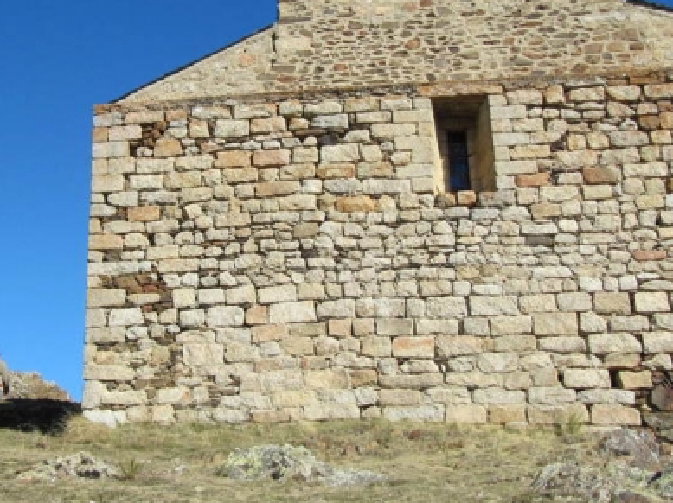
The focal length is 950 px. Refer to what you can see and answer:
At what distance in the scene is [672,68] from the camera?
11650mm

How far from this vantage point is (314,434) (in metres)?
10.1

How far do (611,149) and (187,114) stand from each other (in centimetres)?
507

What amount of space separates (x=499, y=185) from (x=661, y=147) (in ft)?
6.30

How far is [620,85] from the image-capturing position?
1160cm

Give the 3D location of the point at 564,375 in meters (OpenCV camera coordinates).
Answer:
(2.43, 1.32, 10.62)

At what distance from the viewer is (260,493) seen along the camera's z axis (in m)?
7.89

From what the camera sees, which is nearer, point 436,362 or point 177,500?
point 177,500

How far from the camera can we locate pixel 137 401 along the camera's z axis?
1076cm

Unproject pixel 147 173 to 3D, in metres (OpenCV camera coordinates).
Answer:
(-2.31, -0.95, 11.53)

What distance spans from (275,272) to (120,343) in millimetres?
1977

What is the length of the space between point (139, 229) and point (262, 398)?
2529mm

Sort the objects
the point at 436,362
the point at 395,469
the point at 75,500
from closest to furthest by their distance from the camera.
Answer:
the point at 75,500 → the point at 395,469 → the point at 436,362

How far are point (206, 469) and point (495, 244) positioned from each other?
4.24m

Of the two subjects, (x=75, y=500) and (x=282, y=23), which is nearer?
(x=75, y=500)

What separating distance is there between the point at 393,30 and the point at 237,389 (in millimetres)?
4956

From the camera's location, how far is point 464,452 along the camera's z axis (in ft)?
31.2

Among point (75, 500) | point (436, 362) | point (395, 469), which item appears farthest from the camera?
point (436, 362)

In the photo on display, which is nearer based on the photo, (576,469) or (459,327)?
(576,469)

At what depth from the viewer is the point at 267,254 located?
1110 centimetres

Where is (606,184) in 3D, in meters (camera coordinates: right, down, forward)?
(3.07, -0.78, 11.21)

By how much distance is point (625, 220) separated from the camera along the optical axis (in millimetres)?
11077

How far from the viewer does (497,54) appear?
1198 cm
